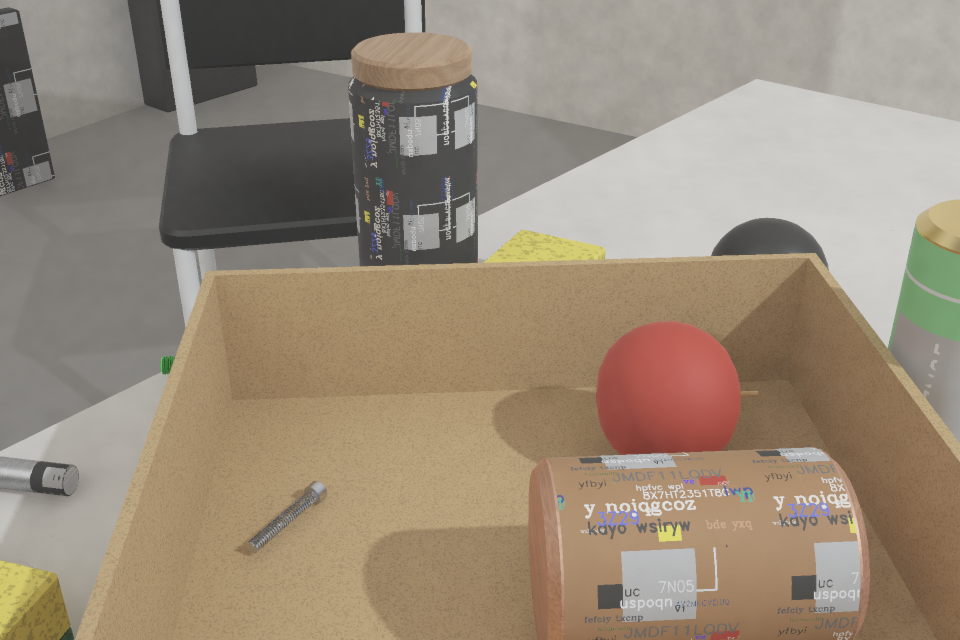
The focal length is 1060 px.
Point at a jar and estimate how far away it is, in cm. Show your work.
Pixel: (414, 150)
Edge pixels: (352, 150), (477, 146)
Size in pixels = √((477 − 352)² + (150 − 146)²) = 125 px
Real size ≈ 7.0 cm
Depth = focal length × real size ÷ size in pixels = 1060 × 7.0 ÷ 125 = 59.4 cm
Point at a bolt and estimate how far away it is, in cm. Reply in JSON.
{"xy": [288, 516], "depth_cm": 45.6}
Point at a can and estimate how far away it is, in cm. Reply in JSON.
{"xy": [697, 547], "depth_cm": 35.5}
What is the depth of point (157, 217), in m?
2.573
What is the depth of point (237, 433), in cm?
52.0
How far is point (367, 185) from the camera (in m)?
0.600
